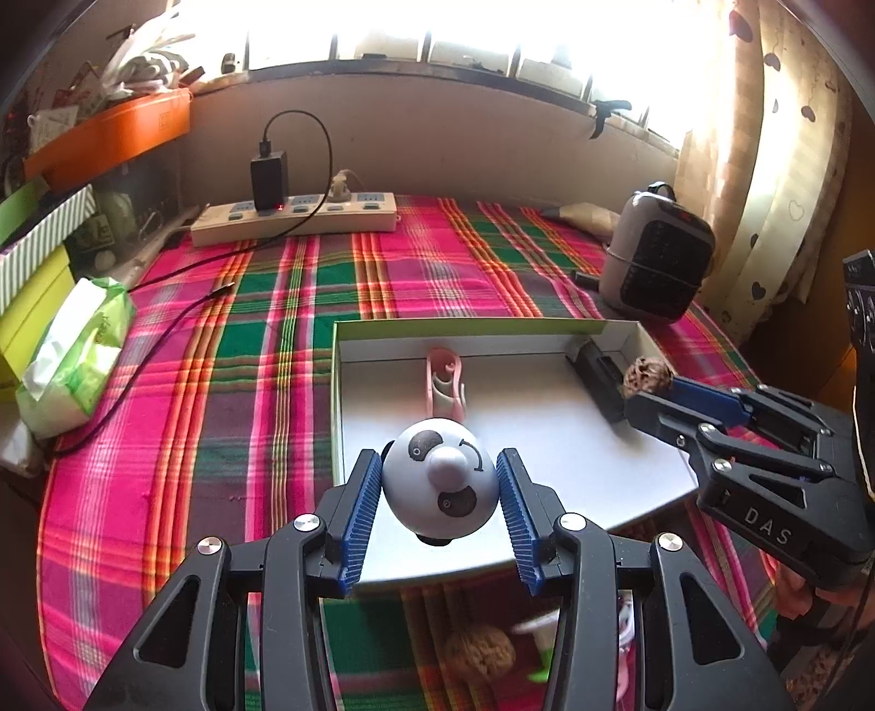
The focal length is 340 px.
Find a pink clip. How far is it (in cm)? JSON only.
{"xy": [444, 388], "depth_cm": 20.0}
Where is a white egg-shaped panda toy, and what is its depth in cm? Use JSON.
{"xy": [438, 475], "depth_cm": 10.4}
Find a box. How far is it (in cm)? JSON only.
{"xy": [612, 475], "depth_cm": 18.7}
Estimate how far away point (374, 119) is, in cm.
39.1
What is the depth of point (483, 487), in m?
0.108
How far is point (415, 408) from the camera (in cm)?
20.2
